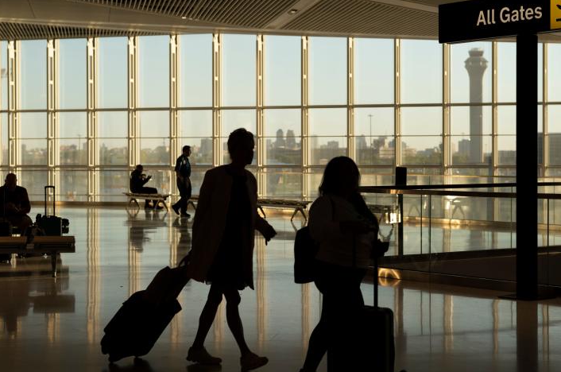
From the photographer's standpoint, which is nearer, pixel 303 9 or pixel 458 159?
pixel 303 9

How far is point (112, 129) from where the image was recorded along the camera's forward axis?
2890cm

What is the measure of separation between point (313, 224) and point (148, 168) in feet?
79.5

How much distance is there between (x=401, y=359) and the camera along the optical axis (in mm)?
5754

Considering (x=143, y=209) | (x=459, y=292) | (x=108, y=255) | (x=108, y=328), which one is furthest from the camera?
(x=143, y=209)

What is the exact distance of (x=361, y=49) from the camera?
89.0 ft

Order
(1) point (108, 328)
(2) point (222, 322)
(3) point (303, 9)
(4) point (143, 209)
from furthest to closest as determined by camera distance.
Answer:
(4) point (143, 209), (3) point (303, 9), (2) point (222, 322), (1) point (108, 328)

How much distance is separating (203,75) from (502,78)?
9301 mm

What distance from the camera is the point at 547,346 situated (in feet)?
20.2

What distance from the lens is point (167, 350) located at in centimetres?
602

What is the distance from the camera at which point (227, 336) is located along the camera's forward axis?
21.3 feet

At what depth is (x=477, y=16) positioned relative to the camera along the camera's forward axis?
831cm

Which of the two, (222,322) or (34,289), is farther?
(34,289)

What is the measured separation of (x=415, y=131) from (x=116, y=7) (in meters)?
11.2

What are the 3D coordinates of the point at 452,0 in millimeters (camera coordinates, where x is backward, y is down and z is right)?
(-17409, -3682, 3413)

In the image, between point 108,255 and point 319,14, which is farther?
point 319,14

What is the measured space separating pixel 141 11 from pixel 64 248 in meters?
10.7

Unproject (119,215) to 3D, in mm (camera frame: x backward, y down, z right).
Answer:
(-22380, 738, -4100)

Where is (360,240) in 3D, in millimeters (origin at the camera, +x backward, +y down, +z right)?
(-4827, 298, 438)

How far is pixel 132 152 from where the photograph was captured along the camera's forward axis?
28.7 m

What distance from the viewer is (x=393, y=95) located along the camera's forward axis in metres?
26.9

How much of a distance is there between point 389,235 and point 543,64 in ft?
58.0

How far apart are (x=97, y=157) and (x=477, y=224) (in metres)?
20.6
